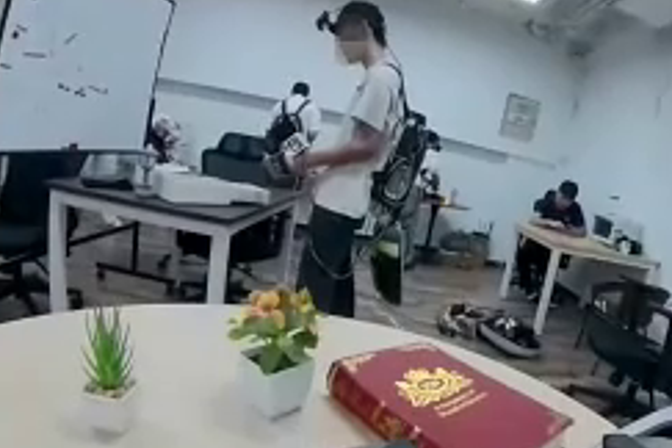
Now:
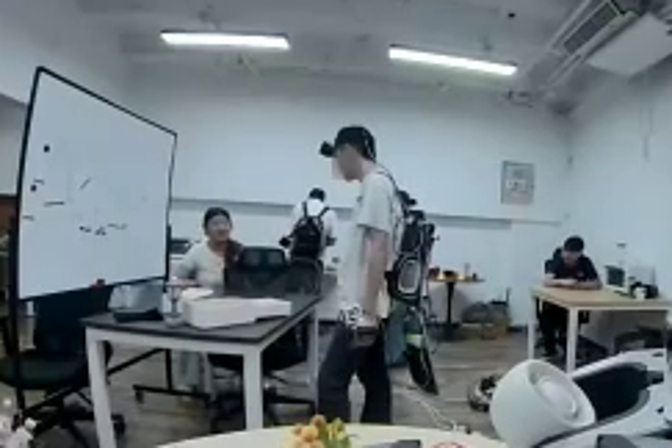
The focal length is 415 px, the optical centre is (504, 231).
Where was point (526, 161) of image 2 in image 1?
[533, 97]
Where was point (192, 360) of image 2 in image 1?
[159, 241]
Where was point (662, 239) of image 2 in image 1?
[658, 198]
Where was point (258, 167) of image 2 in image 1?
[254, 56]
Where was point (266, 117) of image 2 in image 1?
[272, 7]
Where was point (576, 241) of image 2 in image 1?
[570, 186]
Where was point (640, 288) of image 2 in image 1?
[625, 243]
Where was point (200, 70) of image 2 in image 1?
out of view
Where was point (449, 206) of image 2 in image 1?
[446, 127]
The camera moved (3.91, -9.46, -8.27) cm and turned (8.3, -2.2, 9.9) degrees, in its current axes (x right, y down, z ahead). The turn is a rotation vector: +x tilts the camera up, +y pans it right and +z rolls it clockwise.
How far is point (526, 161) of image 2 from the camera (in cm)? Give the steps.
Match in image 1: (533, 97)
Lens distortion: small
With the camera's turn undone = (533, 97) rotated by (-8.3, 2.2, -9.9) degrees = (530, 156)
Disparity in y = 156 - 161 = -5 px, too small to triangulate
Estimated depth ≈ 536.9 cm
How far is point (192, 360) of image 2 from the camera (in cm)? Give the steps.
Match in image 1: (159, 241)
Lens distortion: too large to triangulate
Estimated depth ≈ 266.7 cm
